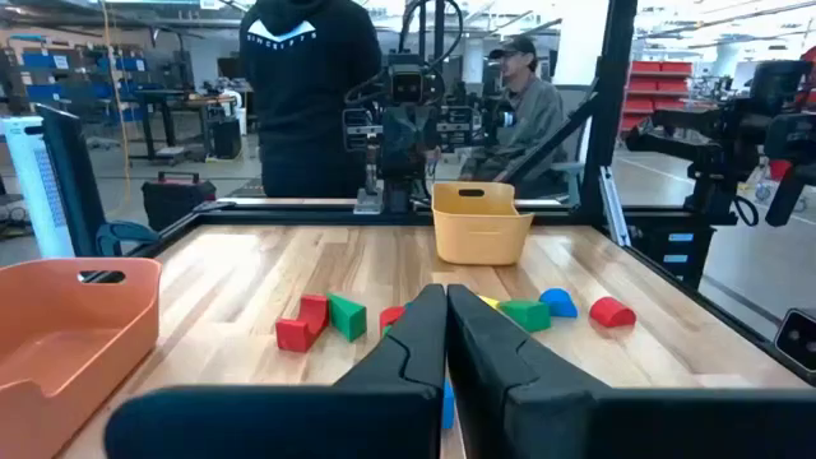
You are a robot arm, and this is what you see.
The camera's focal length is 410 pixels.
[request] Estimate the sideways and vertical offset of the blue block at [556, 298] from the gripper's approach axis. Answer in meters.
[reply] 0.154 metres right and 0.174 metres down
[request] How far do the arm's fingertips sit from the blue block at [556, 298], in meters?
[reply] 0.393 metres
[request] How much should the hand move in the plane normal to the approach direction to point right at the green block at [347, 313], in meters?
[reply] 0.074 metres left and 0.160 metres down
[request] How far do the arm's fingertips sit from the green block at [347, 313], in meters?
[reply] 0.317 metres
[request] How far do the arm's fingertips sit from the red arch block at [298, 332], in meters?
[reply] 0.311 metres
